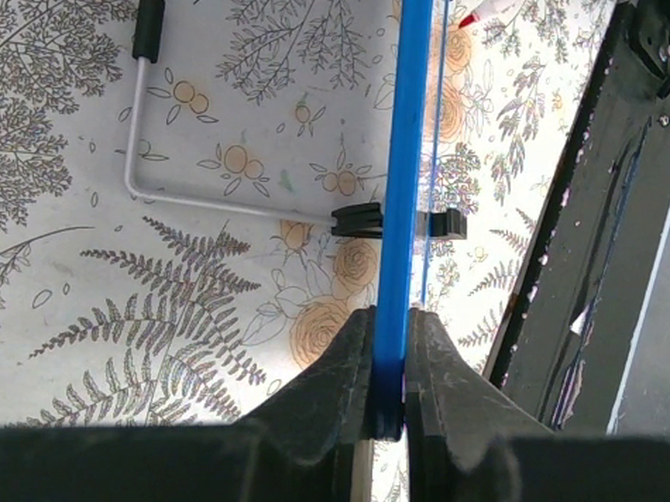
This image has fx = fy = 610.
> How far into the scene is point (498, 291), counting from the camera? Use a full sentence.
Looking through the camera, point (498, 291) is about 0.38 meters away.
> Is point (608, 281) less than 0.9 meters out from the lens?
Yes.
